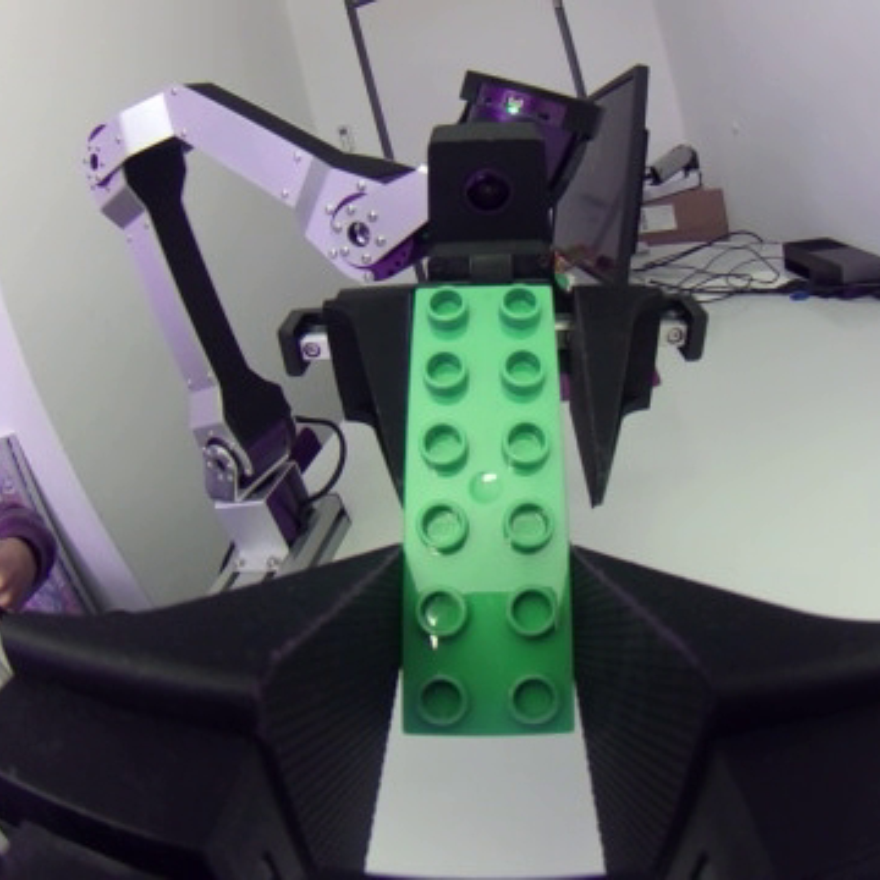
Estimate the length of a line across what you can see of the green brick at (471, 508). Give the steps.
Physical span: about 3.1 cm
Edges: (405, 510), (563, 506)
Apparent span = sqrt((563 - 405)^2 + (510 - 506)^2) = 158 px
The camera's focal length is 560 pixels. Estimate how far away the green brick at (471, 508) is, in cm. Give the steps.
Depth = focal length * physical span / apparent span = 560 * 3.1 / 158 = 11.0 cm
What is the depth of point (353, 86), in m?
2.41
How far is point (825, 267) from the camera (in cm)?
83.9
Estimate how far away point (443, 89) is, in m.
2.38
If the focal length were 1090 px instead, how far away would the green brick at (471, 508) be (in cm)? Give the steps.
Depth = focal length * physical span / apparent span = 1090 * 3.1 / 158 = 21.4 cm
